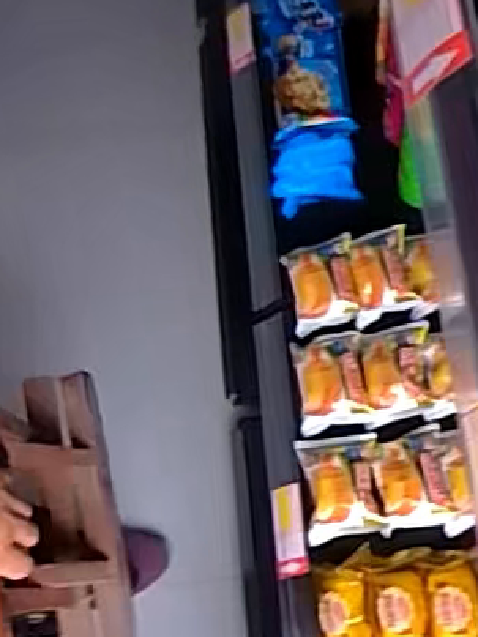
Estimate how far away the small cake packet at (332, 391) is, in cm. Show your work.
Edges: (323, 335), (338, 427)
Actual span ≈ 9.6 cm
Apparent span = sqrt((338 - 323)^2 + (427 - 335)^2) = 93 px
Focal length ≈ 910 px
Distance = focal length * actual span / apparent span = 910 * 9.6 / 93 = 93.9 cm
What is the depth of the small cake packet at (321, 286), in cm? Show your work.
Edges: (318, 244), (333, 328)
Actual span ≈ 9.2 cm
Apparent span = sqrt((333 - 318)^2 + (328 - 244)^2) = 85 px
Distance = focal length * actual span / apparent span = 910 * 9.2 / 85 = 98.5 cm
